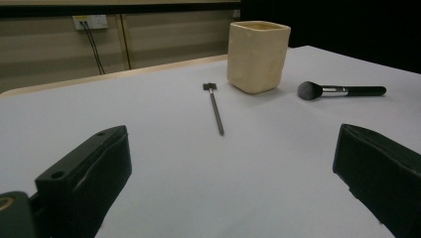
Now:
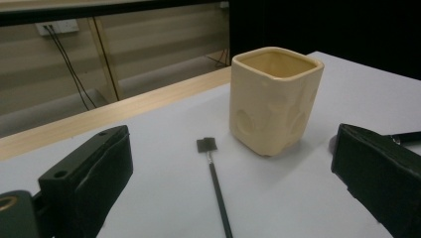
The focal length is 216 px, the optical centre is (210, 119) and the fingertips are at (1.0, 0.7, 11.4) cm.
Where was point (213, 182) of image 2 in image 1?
[212, 103]
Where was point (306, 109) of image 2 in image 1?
[277, 58]
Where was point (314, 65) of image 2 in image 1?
[282, 28]
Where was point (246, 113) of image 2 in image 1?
[238, 60]
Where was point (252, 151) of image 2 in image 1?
[242, 91]
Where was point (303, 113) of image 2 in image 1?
[275, 60]
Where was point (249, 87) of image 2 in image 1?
[240, 40]
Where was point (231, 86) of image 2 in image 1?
[229, 43]
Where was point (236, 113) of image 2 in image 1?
[231, 63]
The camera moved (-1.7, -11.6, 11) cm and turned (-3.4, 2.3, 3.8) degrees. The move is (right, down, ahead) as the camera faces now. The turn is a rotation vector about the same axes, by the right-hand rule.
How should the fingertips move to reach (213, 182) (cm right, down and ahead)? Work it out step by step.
Match in image 1: (212, 103)
Lens distortion: small
Without the rotation = (212, 103) rotated by (3.4, -2.3, -3.8) degrees = (202, 90)
Disparity in y = 90 - 182 = -92 px
Pixels from centre = 90 - 119 = -29 px
Depth = (focal length * move down - pixels from centre * move ahead) / disparity = (216 * (-11.6) - (-29) * 11) / (-92) = (-2505.6 - (-319)) / (-92) = -2186.6 / (-92) = 23.8 cm
Right of the camera = (x - centre x) * depth / focal length = (213 - 210) * 23.8 / 216 = 0.3 cm
Down from the camera = (y - centre y) * depth / focal length = (182 - 119) * 23.8 / 216 = 6.9 cm
Offset = (right, down, depth) - fingertips = (0.3, 6.9, 23.8) - (1.0, 0.7, 11.4) = (-0.7, 6.2, 12.4) cm
Would the fingertips close on that exact spot? no
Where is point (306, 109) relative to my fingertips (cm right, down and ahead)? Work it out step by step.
Match in image 1: (277, 58)
Lens distortion: small
Without the rotation = (277, 58) rotated by (3.4, -2.3, -3.8) degrees = (264, 41)
Disparity in y = 41 - 109 = -68 px
Pixels from centre = 41 - 119 = -78 px
Depth = (focal length * move down - pixels from centre * move ahead) / disparity = (216 * (-11.6) - (-78) * 11) / (-68) = (-2505.6 - (-858)) / (-68) = -1647.6 / (-68) = 24.2 cm
Right of the camera = (x - centre x) * depth / focal length = (306 - 210) * 24.2 / 216 = 10.8 cm
Down from the camera = (y - centre y) * depth / focal length = (109 - 119) * 24.2 / 216 = -1.1 cm
Offset = (right, down, depth) - fingertips = (10.8, -1.1, 24.2) - (1.0, 0.7, 11.4) = (9.8, -1.8, 12.8) cm
Would the fingertips close on that exact spot? no
